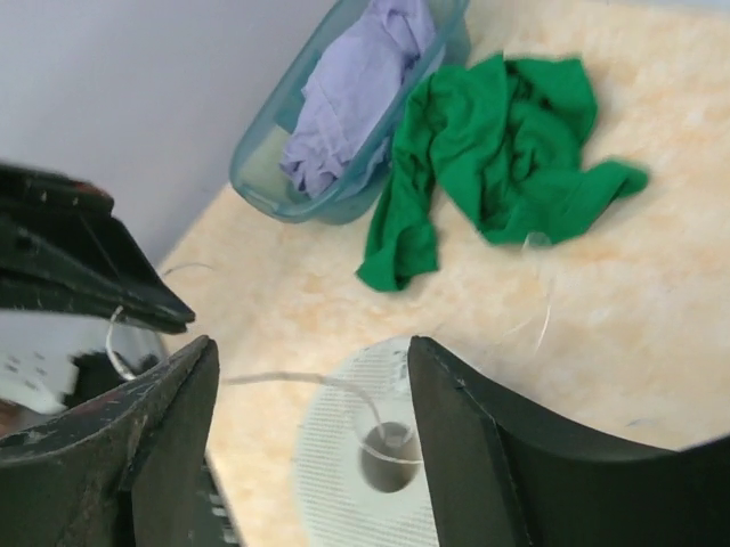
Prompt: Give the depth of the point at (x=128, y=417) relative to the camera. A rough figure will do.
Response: About 8 centimetres from the camera.

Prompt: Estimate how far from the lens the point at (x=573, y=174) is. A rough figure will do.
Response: It's about 46 centimetres away.

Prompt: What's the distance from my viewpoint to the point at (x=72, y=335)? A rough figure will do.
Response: Approximately 60 centimetres.

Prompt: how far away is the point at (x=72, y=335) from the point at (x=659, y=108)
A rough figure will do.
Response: roughly 69 centimetres

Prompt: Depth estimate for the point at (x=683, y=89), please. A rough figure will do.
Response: The point at (x=683, y=89) sits about 47 centimetres away.

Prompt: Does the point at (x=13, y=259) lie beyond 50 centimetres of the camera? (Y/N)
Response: N.

